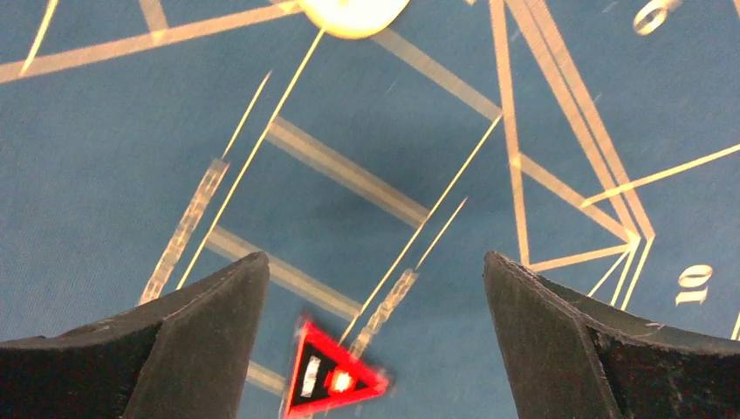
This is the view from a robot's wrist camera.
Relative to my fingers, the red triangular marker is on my left.
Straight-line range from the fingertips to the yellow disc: 110 mm.
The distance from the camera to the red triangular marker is 210 mm.
